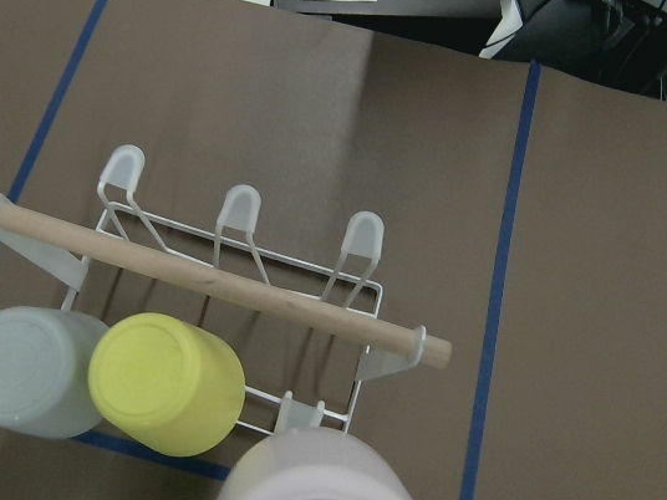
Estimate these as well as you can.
<question>Of the two ends of the x-interval covering the wooden dowel at 359,328 and the yellow cup at 164,378, which, left or right, is set by the yellow cup at 164,378?</question>
<answer>Left</answer>
<question>If the image were flipped horizontally, which would be further left, the yellow cup at 164,378 or the wooden dowel at 359,328?</question>
<answer>The wooden dowel</answer>
